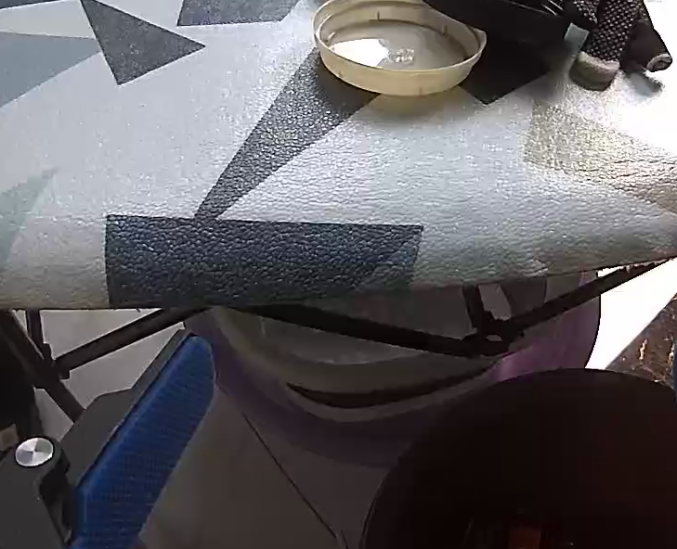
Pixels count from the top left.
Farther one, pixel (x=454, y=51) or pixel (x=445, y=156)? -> pixel (x=454, y=51)
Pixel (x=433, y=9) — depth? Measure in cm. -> 29.8cm
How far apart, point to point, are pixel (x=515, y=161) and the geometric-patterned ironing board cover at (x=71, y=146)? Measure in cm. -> 19.5cm
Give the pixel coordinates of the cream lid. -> (x=399, y=41)
